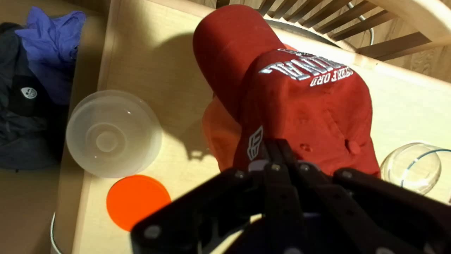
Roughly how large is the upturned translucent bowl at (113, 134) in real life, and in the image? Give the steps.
True size ≈ 18.6 cm
Opposite edges: (110, 177), (118, 90)
Size in pixels = √((118 − 110)² + (177 − 90)²) = 87 px
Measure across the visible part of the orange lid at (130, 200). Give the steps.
True size ≈ 14.7 cm
Opposite edges: (109, 216), (158, 181)
Size in pixels = √((158 − 109)² + (216 − 181)²) = 60 px
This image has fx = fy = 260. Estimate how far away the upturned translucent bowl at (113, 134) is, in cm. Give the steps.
Distance = focal length × true size / size in pixels = 260 × 18.6 / 87 = 55.6 cm
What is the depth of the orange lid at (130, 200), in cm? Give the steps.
Distance = focal length × true size / size in pixels = 260 × 14.7 / 60 = 63.7 cm
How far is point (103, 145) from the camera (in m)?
0.529
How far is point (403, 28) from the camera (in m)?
1.300
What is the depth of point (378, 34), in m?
1.325
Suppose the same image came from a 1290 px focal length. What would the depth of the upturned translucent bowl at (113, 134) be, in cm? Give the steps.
Distance = focal length × true size / size in pixels = 1290 × 18.6 / 87 = 275.8 cm
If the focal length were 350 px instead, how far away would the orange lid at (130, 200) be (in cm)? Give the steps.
Distance = focal length × true size / size in pixels = 350 × 14.7 / 60 = 85.8 cm
